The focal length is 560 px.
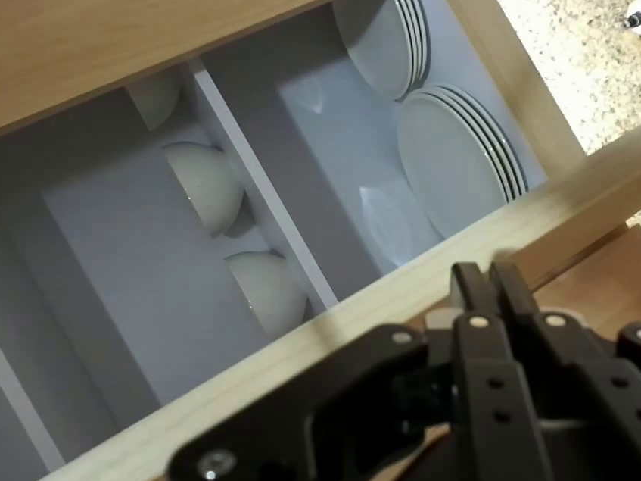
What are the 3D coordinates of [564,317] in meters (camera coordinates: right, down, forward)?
(0.057, 0.018, 0.125)

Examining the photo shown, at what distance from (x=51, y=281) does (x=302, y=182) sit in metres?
0.387

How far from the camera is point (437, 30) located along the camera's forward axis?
72.0 cm

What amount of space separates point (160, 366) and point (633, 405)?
820 mm

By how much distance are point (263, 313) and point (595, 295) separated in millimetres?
406

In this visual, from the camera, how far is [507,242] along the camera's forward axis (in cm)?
21.0

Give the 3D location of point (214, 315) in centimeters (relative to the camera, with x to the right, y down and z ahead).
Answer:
(-15.6, 11.3, 85.4)

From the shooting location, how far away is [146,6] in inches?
24.33

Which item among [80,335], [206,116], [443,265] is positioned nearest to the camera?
[443,265]

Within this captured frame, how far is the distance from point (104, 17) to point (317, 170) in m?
0.390

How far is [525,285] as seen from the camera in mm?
147

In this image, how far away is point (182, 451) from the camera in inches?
3.61

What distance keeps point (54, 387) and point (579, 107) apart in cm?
96.1

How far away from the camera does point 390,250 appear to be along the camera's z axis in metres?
0.906

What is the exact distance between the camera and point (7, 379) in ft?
1.946

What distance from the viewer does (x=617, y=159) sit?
0.227 m

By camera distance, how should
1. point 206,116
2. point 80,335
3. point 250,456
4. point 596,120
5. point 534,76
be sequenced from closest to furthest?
1. point 250,456
2. point 534,76
3. point 206,116
4. point 80,335
5. point 596,120

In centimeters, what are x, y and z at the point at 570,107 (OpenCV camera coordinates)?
(47.5, -25.4, 101.1)

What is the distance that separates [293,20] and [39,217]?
0.494 metres

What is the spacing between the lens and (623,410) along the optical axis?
84 mm

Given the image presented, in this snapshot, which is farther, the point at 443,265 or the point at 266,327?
the point at 266,327

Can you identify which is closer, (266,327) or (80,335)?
(266,327)

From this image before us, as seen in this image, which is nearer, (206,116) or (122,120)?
(206,116)
